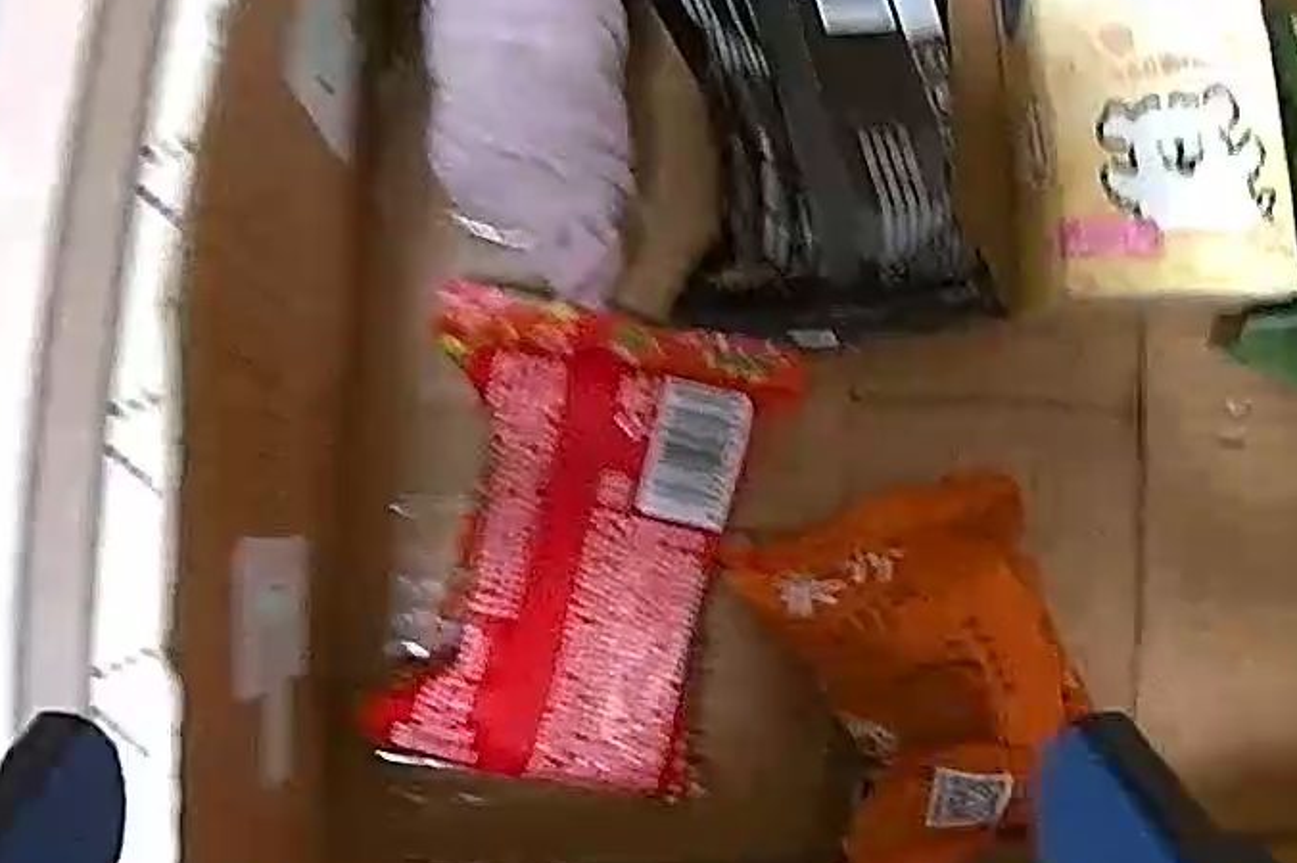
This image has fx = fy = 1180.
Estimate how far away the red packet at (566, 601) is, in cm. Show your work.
Actual span ≈ 9.5 cm
Edge pixels: (530, 780), (624, 318)
Span in pixels = √((624 - 530)² + (780 - 318)²) = 471 px
Depth = focal length × actual span / span in pixels = 1180 × 9.5 / 471 = 23.8 cm
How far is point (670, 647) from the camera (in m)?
0.225
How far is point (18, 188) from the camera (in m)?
0.271
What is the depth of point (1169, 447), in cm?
26.0
